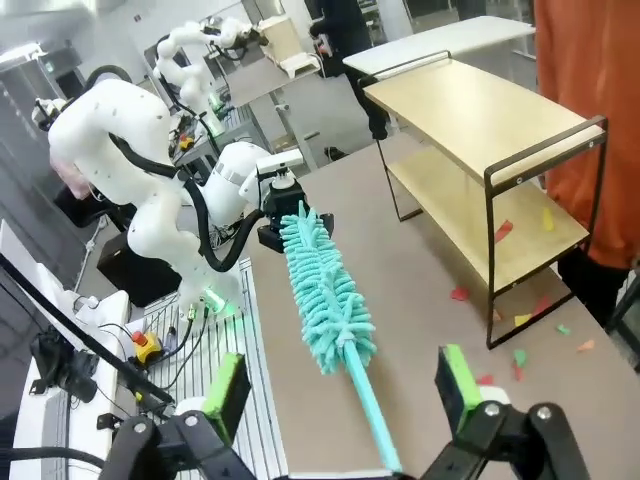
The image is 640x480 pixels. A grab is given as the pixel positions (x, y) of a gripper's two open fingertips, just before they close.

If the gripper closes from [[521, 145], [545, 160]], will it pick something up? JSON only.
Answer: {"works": true}

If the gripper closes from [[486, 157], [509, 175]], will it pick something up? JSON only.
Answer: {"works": false, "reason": "off_balance"}

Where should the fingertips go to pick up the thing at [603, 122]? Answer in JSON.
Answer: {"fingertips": [[524, 141], [552, 159]]}

